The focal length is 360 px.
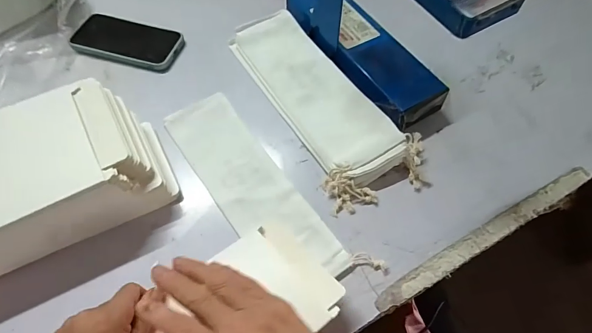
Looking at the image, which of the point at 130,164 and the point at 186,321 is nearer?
the point at 186,321

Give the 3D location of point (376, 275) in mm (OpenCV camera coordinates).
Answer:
(88, 119, 382)

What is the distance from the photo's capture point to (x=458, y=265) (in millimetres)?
387

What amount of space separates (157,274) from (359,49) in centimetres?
38.3

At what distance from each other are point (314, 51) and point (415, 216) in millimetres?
276

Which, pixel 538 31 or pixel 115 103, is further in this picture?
pixel 538 31

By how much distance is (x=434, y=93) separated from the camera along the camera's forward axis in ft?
1.529

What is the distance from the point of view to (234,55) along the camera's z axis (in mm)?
553

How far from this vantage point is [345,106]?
475mm

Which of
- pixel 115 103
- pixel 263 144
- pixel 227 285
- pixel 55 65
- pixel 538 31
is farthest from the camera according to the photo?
pixel 538 31

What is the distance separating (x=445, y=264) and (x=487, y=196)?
107mm

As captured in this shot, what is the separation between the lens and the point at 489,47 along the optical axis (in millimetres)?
573

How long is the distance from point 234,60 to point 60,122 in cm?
25.5

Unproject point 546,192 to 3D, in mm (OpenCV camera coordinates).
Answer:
(311, 33, 436)

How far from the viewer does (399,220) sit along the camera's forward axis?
421mm

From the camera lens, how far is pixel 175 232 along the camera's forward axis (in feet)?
1.335

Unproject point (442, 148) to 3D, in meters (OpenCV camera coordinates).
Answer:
(0.195, -0.023, 0.471)

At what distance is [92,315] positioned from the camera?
0.931 ft

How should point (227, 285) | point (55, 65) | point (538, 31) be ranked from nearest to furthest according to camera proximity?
point (227, 285)
point (55, 65)
point (538, 31)

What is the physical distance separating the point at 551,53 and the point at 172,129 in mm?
597

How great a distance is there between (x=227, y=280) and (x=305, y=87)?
0.313 m

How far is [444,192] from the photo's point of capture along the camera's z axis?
43.5 cm

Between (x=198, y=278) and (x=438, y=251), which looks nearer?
(x=198, y=278)
